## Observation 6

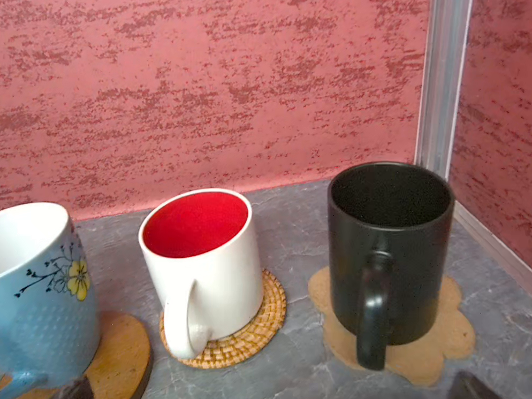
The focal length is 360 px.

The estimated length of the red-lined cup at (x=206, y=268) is 0.112 metres.
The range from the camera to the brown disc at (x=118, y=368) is 0.264 metres.
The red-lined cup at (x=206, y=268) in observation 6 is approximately 0.076 metres in width.
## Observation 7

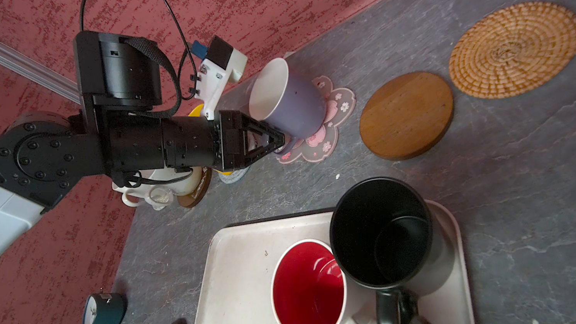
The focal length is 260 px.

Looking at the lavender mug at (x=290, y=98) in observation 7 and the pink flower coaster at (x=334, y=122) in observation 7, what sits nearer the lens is the lavender mug.
